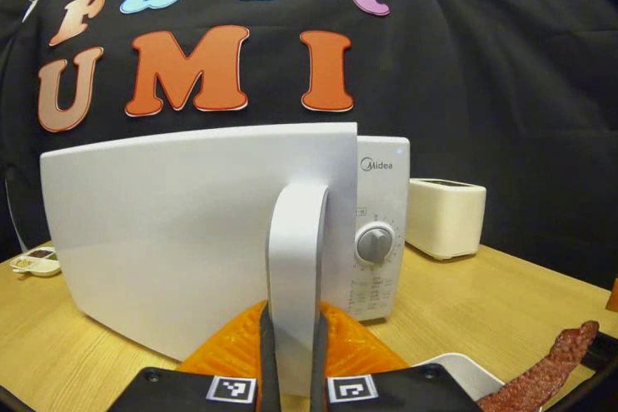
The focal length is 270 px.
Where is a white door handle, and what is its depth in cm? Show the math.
Position in the image: (296, 276)
Edges: (267, 285), (319, 289)
Span in the image = √((319 − 267)² + (289 − 285)²) = 52 px
True span ≈ 2.2 cm
Depth = focal length × true span ÷ span in the image = 270 × 2.2 ÷ 52 = 11.4 cm
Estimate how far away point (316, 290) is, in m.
0.107
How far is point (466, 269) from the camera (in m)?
0.400
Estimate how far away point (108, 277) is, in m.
0.179
